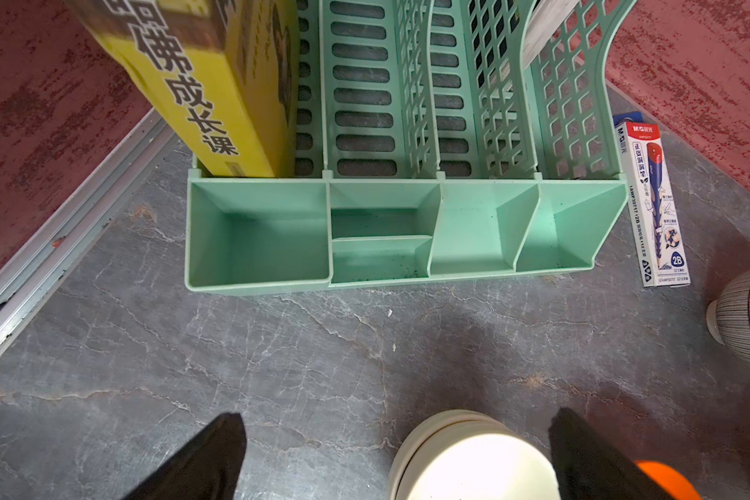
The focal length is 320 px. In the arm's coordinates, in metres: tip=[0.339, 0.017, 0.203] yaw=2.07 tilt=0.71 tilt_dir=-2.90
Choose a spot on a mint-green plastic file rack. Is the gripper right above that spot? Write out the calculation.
Mint-green plastic file rack: at (447, 187)
Going straight down, the gripper lands at: (348, 355)
Error right in the image ≈ 0.065 m
Error up in the image ≈ 0.119 m
Image right, in the arm's axes = (cos(yaw), sin(yaw)) = (cos(2.07), sin(2.07)) = (-0.479, 0.878)
Image up, in the arm's axes = (-sin(yaw), cos(yaw)) = (-0.878, -0.479)
Move = error right * image right + error up * image up = 0.065 * (-0.479, 0.878) + 0.119 * (-0.878, -0.479) = (-0.136, 0.000) m
Target = tip + move = (0.339, 0.017) + (-0.136, 0.000) = (0.203, 0.017) m
Distance to move = sqrt((-0.136)^2 + 0.000^2) = 0.136 m
Lined up (within 0.02 m)? 0.136 >= 0.02, so no
